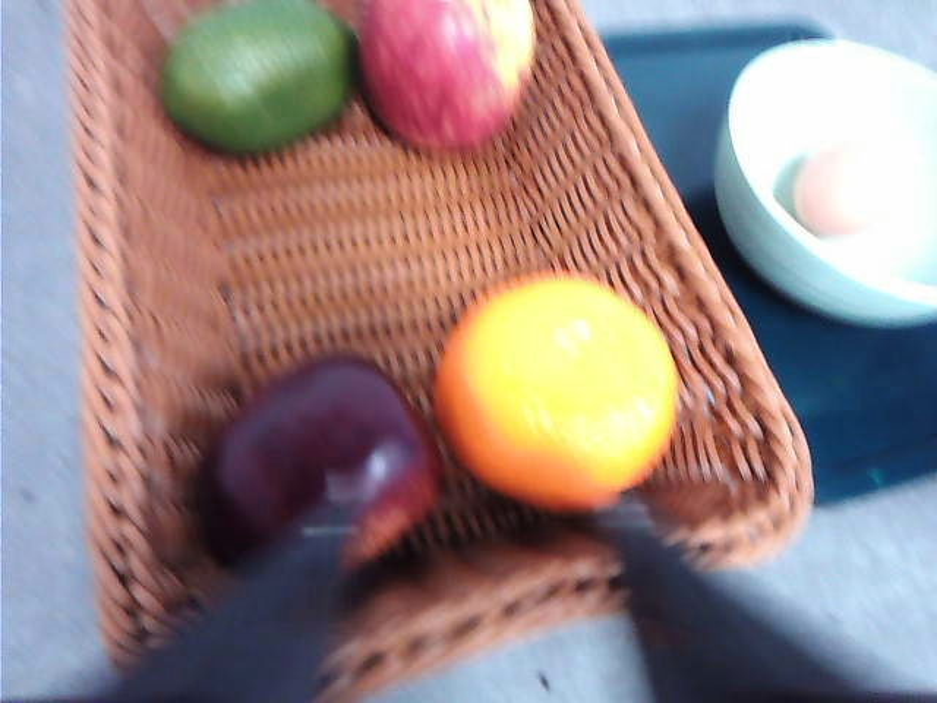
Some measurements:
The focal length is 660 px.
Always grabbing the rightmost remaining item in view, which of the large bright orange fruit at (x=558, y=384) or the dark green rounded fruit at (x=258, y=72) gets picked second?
the dark green rounded fruit
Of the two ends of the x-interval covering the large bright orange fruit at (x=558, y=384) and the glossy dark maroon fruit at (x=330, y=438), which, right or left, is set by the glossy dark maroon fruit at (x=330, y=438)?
left
